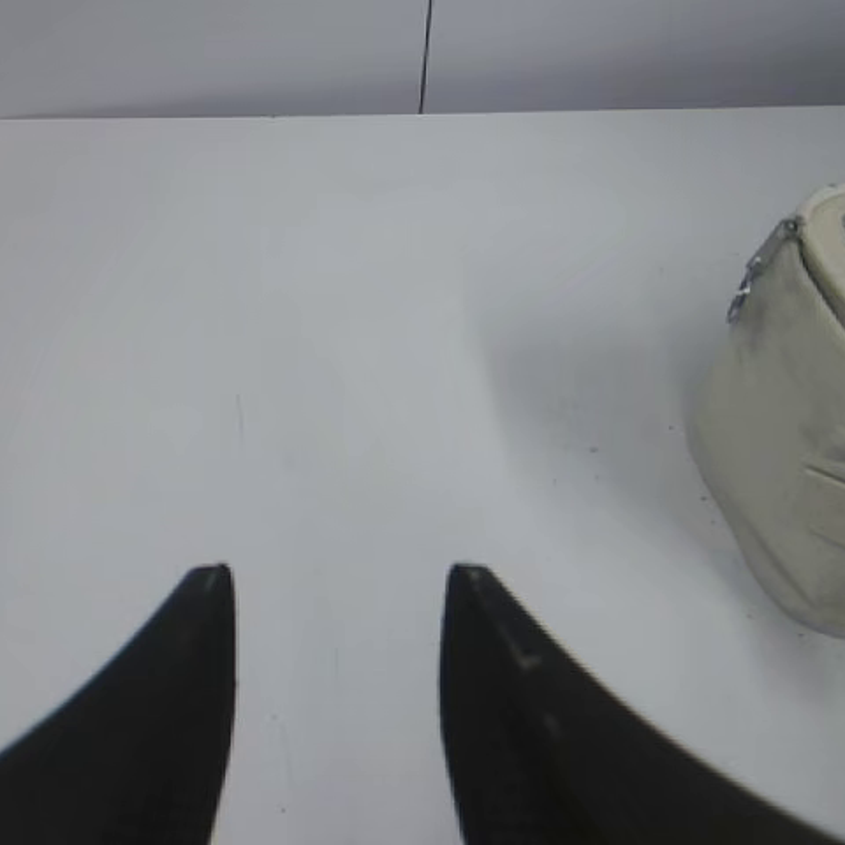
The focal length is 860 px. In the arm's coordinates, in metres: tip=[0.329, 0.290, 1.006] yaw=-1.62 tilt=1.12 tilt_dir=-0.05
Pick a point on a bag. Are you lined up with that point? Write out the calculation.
Bag: pixel (793, 458)
Going straight down, the gripper lands: below the picture
Offset right in the picture ≈ 0.191 m
Offset up in the picture ≈ 0.171 m
Picture right, in the arm's axes = (cos(yaw), sin(yaw)) = (cos(-1.62), sin(-1.62)) = (-0.049, -0.999)
Picture up, in the arm's axes = (-sin(yaw), cos(yaw)) = (0.999, -0.049)
Move = offset right × picture right + offset up × picture up = 0.191 × (-0.049, -0.999) + 0.171 × (0.999, -0.049) = (0.161, -0.199) m
New position = tip + move = (0.329, 0.290) + (0.161, -0.199) = (0.490, 0.091) m
Distance to move = √(0.161² + (-0.199)²) = 0.256 m
Lined up (within 0.02 m)? 0.256 ≥ 0.02, so no
